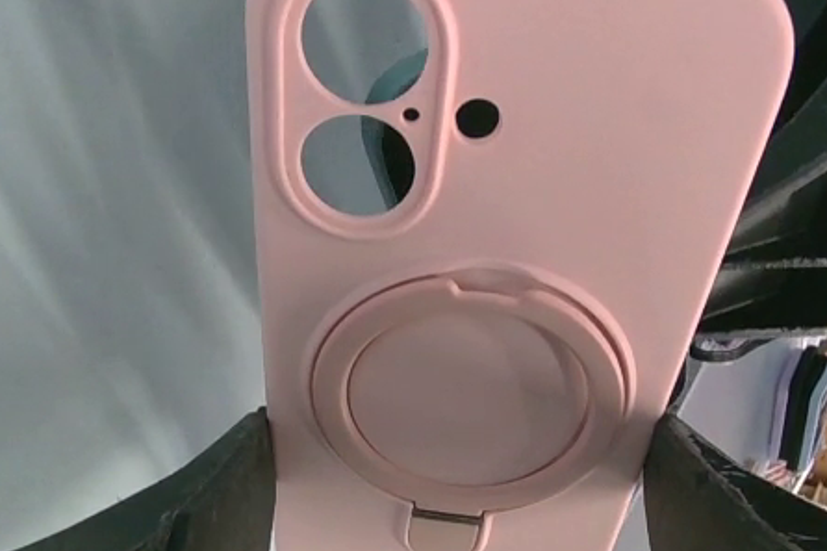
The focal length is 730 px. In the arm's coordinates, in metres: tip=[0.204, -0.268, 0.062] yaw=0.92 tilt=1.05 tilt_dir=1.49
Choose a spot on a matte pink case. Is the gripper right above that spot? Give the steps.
Matte pink case: pixel (599, 153)
Going straight down, the gripper lands at: (466, 429)
Error right in the image: about -0.008 m, after correcting for the viewing angle (in raw pixels, the point is right of the landing spot)
Error up in the image: about 0.059 m
Image right, in the arm's axes = (cos(yaw), sin(yaw)) = (cos(0.92), sin(0.92)) = (0.606, 0.796)
Image up, in the arm's axes = (-sin(yaw), cos(yaw)) = (-0.796, 0.606)
Move = error right * image right + error up * image up = -0.008 * (0.606, 0.796) + 0.059 * (-0.796, 0.606) = (-0.052, 0.029) m
Goal = tip + move = (0.204, -0.268) + (-0.052, 0.029) = (0.152, -0.239) m
Length of the move = sqrt((-0.052)^2 + 0.029^2) = 0.060 m
Lined up (within 0.02 m)? 0.060 >= 0.02, so no
